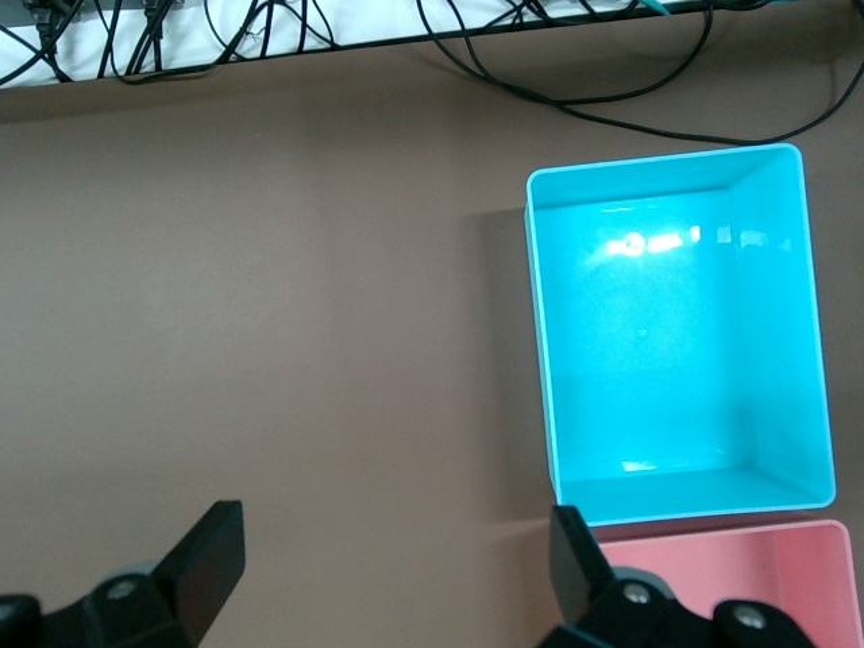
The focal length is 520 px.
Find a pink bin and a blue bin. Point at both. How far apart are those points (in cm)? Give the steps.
Pink bin: at (793, 567), depth ~ 52.0 cm
Blue bin: at (682, 374), depth ~ 55.6 cm
Difference across the image ~ 21.4 cm
Depth difference = 55.6 - 52.0 = 3.6 cm
Straight-line distance = sqrt(difference across the image**2 + depth difference**2) = sqrt(21.4**2 + 3.6**2) = 21.7 cm
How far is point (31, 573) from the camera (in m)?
0.59
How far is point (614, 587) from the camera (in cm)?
10.7
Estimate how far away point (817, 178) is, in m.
0.55
